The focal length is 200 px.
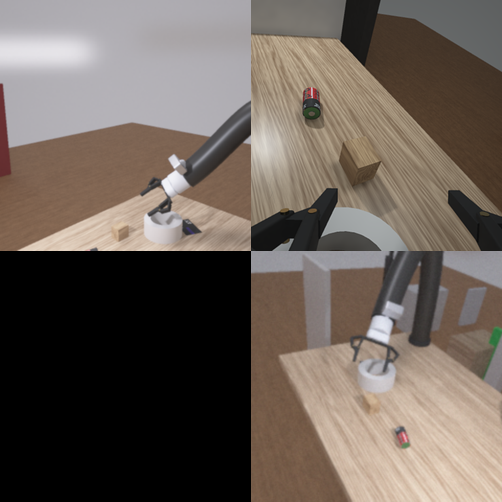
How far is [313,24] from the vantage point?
511 millimetres

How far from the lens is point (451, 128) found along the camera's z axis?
2044mm

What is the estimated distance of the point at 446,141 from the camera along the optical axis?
1863mm

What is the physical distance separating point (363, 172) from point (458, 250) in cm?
13.5

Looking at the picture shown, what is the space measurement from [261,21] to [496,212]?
585 millimetres

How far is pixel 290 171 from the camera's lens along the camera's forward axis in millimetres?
231

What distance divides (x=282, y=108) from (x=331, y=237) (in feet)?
0.706

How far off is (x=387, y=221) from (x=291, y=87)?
27.0cm

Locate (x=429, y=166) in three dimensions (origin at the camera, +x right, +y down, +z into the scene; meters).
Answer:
(0.081, 0.061, 0.297)

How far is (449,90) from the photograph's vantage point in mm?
2711

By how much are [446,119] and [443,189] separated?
6.587ft

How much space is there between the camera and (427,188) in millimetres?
264

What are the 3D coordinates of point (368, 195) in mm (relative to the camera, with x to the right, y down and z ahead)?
(-9, 84, 235)

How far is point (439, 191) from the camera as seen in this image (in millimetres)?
267

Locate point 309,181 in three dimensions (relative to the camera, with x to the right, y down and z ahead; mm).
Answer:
(-78, 65, 228)

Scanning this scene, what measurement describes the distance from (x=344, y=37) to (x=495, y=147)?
2216mm

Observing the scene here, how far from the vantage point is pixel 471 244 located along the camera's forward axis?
0.224 meters

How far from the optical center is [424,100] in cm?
233.4
